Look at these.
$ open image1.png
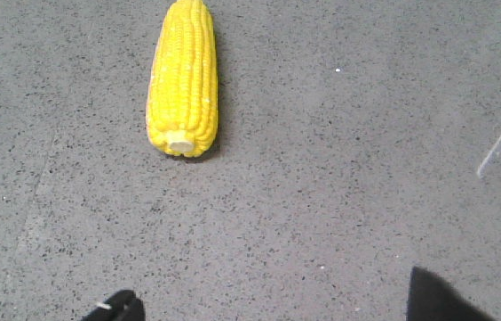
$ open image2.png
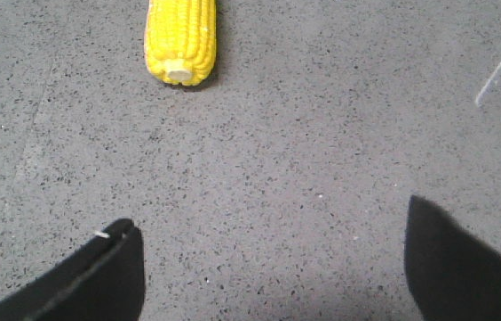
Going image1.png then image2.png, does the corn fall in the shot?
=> No.
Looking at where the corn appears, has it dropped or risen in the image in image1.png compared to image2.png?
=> Dropped.
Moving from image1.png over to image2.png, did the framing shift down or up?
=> Down.
